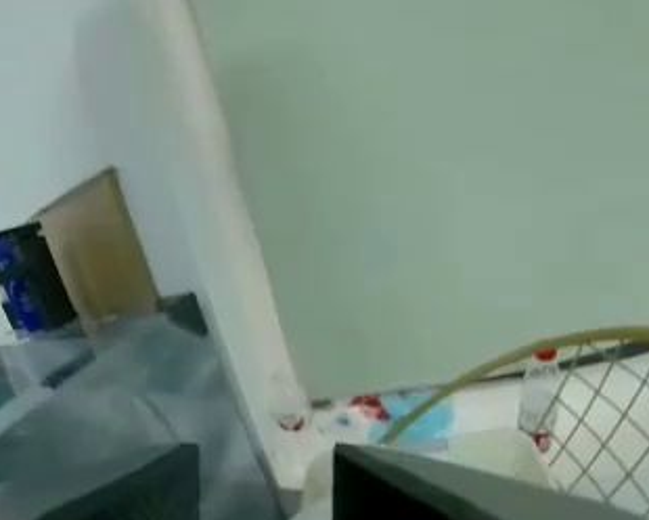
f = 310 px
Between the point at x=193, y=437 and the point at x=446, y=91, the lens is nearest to the point at x=193, y=437.
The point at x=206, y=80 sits 47.5 centimetres from the camera.
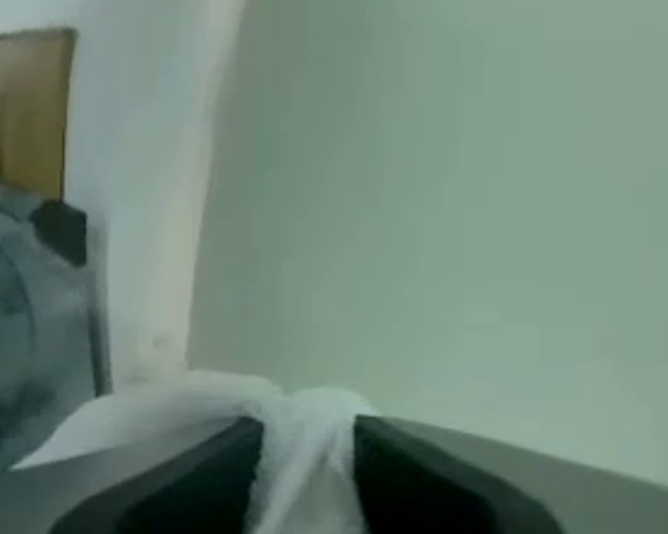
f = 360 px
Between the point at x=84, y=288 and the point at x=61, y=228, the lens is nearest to the point at x=61, y=228.
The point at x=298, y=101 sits 42.8 centimetres from the camera.
